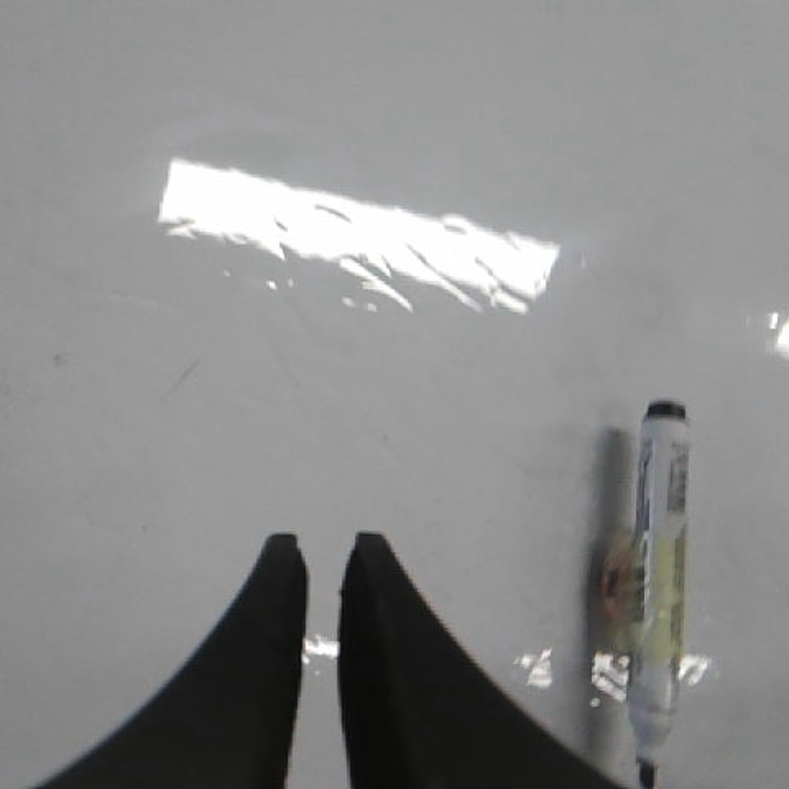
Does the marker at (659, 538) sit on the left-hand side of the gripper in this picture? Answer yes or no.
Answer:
No
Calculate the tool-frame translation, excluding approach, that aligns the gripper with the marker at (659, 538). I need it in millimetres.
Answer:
115 mm right / 82 mm down
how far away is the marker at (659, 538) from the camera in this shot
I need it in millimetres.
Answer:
278 mm
